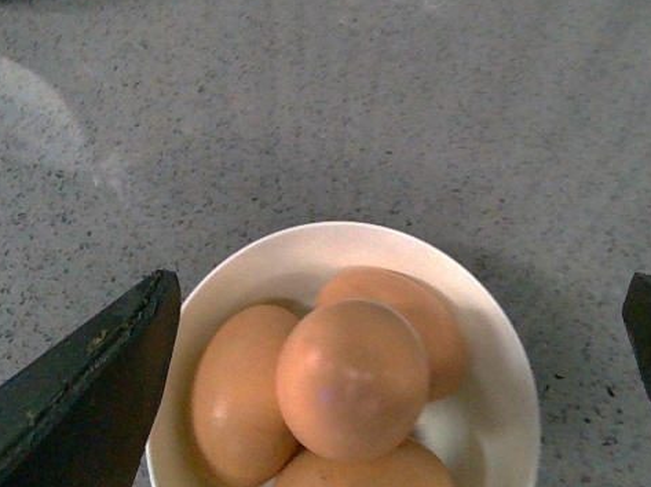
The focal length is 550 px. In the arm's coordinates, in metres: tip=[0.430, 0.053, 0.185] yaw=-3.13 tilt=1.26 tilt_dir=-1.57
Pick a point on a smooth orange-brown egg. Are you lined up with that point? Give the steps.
Smooth orange-brown egg: pixel (353, 362)
Going straight down, the gripper lands at: (369, 389)
Error right in the image ≈ -0.004 m
Error up in the image ≈ 0.006 m
Image right, in the arm's axes = (cos(yaw), sin(yaw)) = (cos(-3.13), sin(-3.13)) = (-1.000, -0.012)
Image up, in the arm's axes = (-sin(yaw), cos(yaw)) = (0.012, -1.000)
Move = error right * image right + error up * image up = -0.004 * (-1.000, -0.012) + 0.006 * (0.012, -1.000) = (0.004, -0.006) m
Target = tip + move = (0.430, 0.053) + (0.004, -0.006) = (0.434, 0.047) m
Length of the move = sqrt(0.004^2 + (-0.006)^2) = 0.007 m
Lined up (within 0.02 m)? 0.007 < 0.02, so yes
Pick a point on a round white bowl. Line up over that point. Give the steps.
Round white bowl: pixel (483, 428)
Going straight down, the gripper lands at: (369, 389)
Error right in the image ≈ 0.042 m
Error up in the image ≈ 0.007 m, ignoring height (the point only appears below the landing spot because of the viewpoint)
Image right, in the arm's axes = (cos(yaw), sin(yaw)) = (cos(-3.13), sin(-3.13)) = (-1.000, -0.012)
Image up, in the arm's axes = (-sin(yaw), cos(yaw)) = (0.012, -1.000)
Move = error right * image right + error up * image up = 0.042 * (-1.000, -0.012) + 0.007 * (0.012, -1.000) = (-0.042, -0.008) m
Target = tip + move = (0.430, 0.053) + (-0.042, -0.008) = (0.388, 0.045) m
Length of the move = sqrt((-0.042)^2 + (-0.008)^2) = 0.043 m
Lined up before moving (within 0.02 m)? 0.043 >= 0.02, so no
